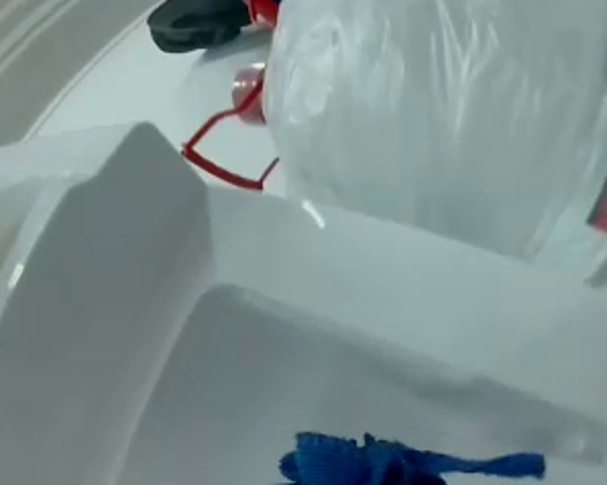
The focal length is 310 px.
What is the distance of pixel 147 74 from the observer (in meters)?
1.14

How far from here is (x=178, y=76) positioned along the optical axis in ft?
3.16

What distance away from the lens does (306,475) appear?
2.98 inches

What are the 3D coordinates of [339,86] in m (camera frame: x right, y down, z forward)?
(0.015, -0.077, 0.151)

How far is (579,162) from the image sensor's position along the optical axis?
0.296ft

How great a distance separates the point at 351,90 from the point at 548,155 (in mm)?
90

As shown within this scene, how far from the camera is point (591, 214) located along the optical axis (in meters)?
0.09

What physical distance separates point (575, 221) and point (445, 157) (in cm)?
6.0

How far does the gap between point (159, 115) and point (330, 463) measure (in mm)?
954

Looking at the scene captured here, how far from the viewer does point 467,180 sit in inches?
4.72

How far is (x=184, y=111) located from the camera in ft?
2.55

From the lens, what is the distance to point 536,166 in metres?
0.10

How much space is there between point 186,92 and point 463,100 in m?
0.90

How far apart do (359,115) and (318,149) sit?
0.096ft

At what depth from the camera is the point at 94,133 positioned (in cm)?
9.3

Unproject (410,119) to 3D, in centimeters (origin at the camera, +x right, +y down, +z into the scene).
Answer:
(4.3, -5.4, 12.7)

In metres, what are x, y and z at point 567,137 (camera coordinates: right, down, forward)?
(0.093, -0.045, 0.091)
